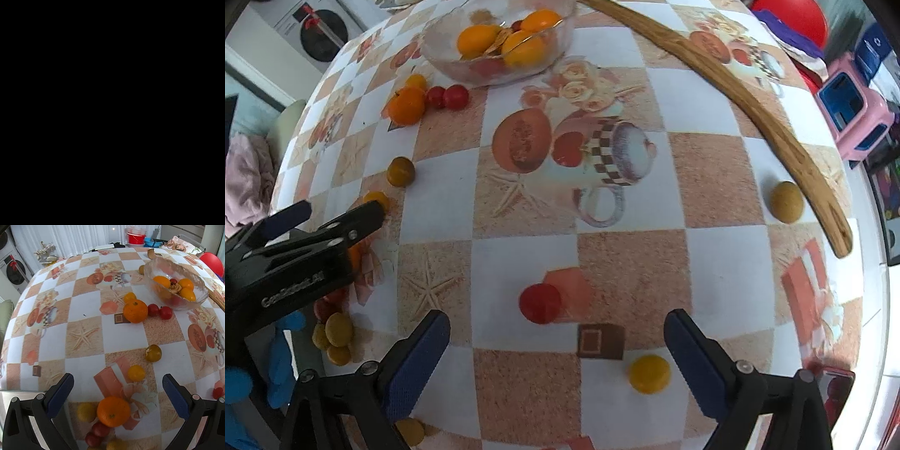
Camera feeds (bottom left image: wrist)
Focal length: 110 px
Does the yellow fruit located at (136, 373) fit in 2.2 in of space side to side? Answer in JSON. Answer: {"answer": true}
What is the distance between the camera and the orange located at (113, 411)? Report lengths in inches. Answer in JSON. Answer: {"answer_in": 3.7}
